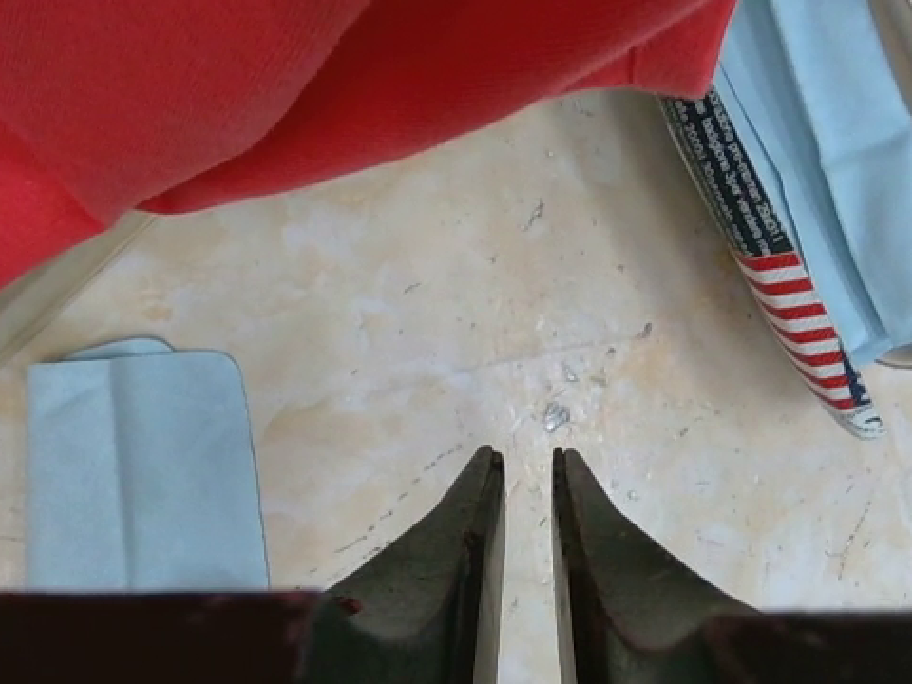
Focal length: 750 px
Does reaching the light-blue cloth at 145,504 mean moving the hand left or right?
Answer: left
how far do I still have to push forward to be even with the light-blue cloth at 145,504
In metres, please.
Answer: 0.020
